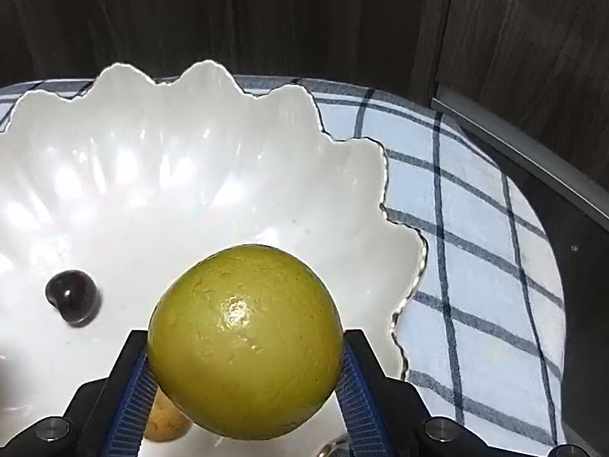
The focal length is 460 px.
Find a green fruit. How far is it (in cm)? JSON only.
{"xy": [245, 337], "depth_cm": 9.2}
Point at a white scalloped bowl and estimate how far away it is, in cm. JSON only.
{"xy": [128, 181], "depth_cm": 29.4}
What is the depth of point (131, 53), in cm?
64.8
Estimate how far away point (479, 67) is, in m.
0.412
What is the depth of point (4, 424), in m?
0.191
